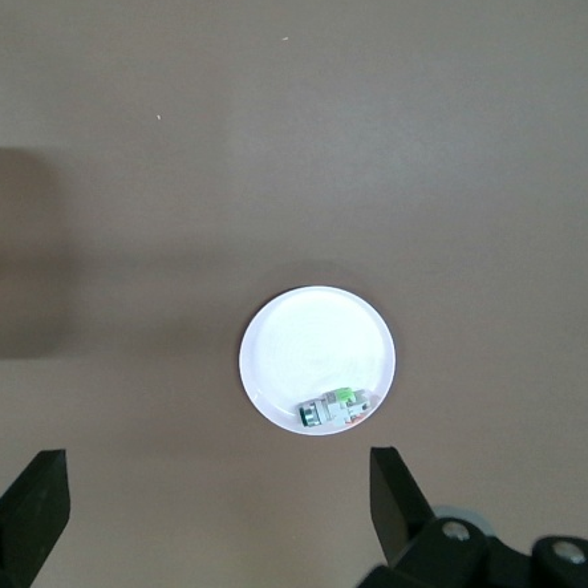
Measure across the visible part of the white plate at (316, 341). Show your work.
Real size: about 18.5 cm
Edge pixels: (239, 360), (394, 360)
Size in the image = 394 - 239 = 155 px
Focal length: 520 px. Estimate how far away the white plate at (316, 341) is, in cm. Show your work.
Depth = focal length * real size / size in the image = 520 * 18.5 / 155 = 62.1 cm
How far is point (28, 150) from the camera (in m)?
0.599
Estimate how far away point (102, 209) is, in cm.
60.7
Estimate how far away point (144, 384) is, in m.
0.639
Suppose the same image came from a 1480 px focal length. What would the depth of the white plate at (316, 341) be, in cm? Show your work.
Depth = focal length * real size / size in the image = 1480 * 18.5 / 155 = 176.6 cm
